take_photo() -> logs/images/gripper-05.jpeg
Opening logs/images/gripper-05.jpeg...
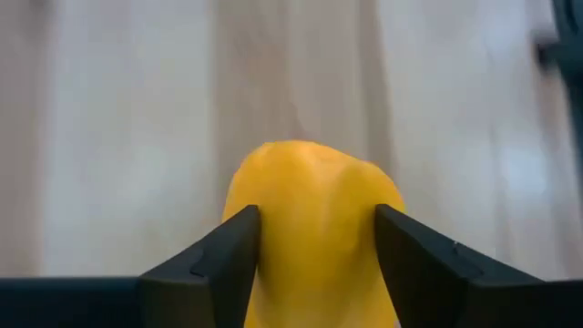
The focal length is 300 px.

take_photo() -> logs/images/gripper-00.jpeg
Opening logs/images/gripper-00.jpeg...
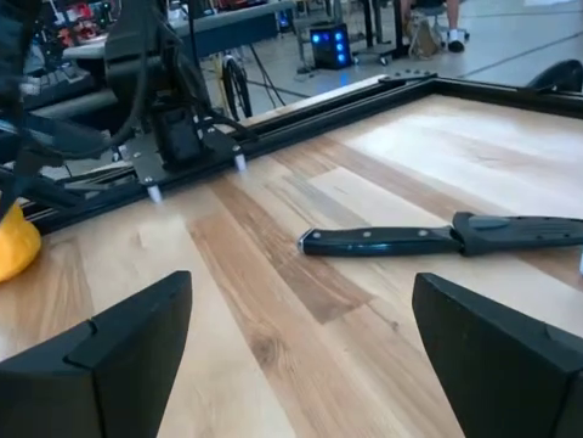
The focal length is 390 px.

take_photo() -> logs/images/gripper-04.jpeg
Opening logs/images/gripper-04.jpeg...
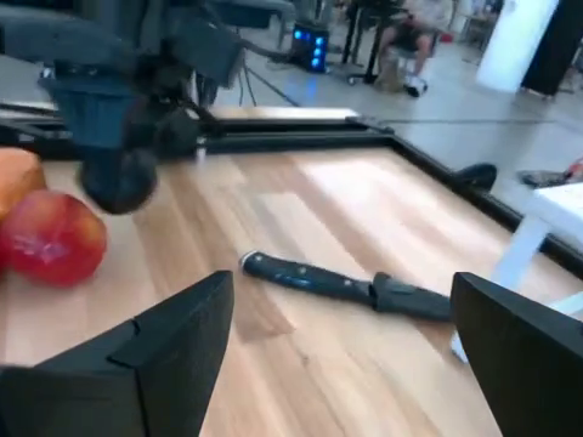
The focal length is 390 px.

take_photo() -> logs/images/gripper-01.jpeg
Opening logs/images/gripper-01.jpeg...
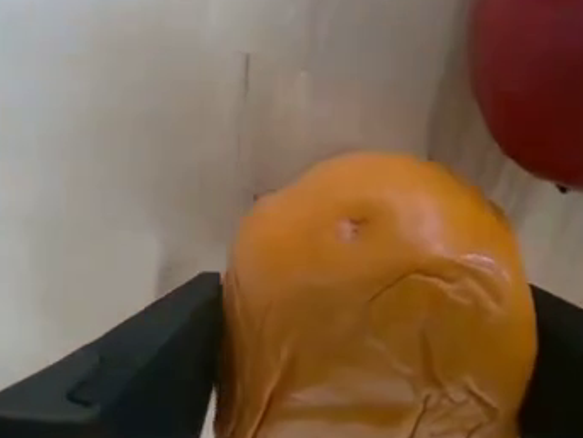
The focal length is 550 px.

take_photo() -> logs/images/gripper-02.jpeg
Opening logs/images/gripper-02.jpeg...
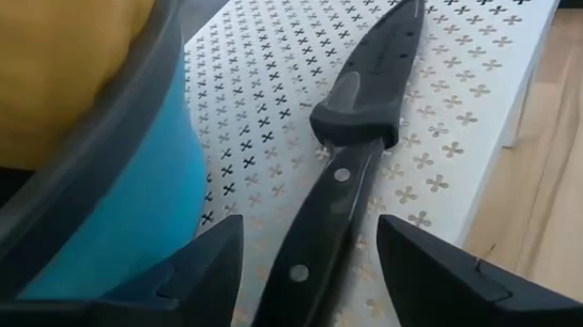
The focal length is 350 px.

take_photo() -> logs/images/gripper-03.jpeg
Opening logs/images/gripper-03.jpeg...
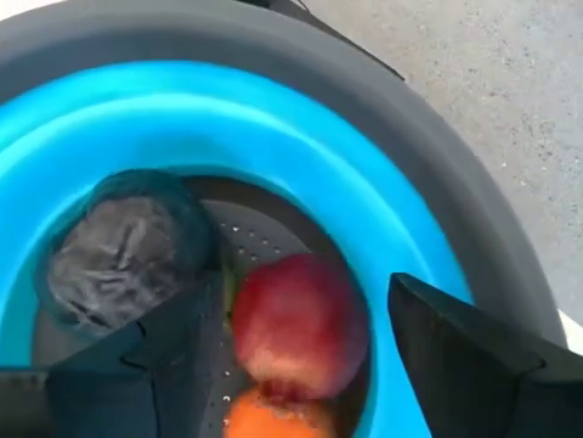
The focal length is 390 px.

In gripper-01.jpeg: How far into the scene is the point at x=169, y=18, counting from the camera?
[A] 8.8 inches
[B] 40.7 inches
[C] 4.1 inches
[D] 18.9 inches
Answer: [C] 4.1 inches
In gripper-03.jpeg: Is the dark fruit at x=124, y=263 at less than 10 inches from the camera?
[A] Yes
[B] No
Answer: [A] Yes
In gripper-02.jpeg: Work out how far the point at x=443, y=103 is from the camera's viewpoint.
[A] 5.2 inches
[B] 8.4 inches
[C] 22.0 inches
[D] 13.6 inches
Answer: [A] 5.2 inches
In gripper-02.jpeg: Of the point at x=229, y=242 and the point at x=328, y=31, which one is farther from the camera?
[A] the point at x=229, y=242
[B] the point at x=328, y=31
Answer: [B] the point at x=328, y=31
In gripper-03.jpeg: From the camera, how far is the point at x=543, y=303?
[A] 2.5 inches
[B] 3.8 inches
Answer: [B] 3.8 inches
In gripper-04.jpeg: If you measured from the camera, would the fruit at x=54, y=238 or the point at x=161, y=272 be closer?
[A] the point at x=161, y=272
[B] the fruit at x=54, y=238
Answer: [B] the fruit at x=54, y=238
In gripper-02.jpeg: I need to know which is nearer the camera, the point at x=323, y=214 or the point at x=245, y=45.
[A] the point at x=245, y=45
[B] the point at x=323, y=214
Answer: [B] the point at x=323, y=214
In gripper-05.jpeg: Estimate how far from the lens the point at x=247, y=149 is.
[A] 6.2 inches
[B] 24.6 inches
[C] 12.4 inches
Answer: [A] 6.2 inches
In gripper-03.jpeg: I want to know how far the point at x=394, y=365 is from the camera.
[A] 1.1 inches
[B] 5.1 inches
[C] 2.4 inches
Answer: [B] 5.1 inches
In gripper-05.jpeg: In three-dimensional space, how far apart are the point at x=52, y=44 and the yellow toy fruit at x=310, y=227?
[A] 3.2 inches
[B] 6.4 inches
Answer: [B] 6.4 inches
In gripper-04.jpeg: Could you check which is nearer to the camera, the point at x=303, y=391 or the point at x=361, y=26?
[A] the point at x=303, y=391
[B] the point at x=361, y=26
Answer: [A] the point at x=303, y=391
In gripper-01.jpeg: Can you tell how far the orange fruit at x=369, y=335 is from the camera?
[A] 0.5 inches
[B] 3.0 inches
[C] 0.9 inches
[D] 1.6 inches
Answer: [B] 3.0 inches
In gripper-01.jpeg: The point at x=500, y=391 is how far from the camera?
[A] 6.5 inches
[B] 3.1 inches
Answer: [B] 3.1 inches
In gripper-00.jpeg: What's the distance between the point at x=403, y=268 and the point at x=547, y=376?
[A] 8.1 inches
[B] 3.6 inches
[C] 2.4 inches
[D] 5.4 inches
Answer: [A] 8.1 inches
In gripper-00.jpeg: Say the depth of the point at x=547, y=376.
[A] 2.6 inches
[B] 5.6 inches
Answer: [A] 2.6 inches
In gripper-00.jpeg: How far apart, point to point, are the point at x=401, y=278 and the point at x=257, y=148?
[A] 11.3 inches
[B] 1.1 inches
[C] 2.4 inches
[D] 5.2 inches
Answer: [A] 11.3 inches
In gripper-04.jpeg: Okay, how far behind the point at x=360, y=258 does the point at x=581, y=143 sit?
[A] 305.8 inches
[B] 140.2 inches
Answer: [B] 140.2 inches
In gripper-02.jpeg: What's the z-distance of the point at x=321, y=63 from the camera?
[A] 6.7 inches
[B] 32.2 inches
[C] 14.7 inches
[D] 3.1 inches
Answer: [A] 6.7 inches
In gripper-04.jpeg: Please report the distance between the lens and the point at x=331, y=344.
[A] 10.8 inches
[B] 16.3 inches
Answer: [A] 10.8 inches
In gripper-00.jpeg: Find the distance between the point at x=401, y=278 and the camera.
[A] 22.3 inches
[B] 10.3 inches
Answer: [B] 10.3 inches
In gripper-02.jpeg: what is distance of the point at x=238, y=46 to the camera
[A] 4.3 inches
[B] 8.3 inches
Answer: [B] 8.3 inches
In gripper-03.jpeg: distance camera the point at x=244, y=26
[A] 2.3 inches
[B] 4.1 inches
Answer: [B] 4.1 inches
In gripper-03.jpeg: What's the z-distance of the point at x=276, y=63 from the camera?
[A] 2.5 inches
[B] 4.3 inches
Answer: [B] 4.3 inches
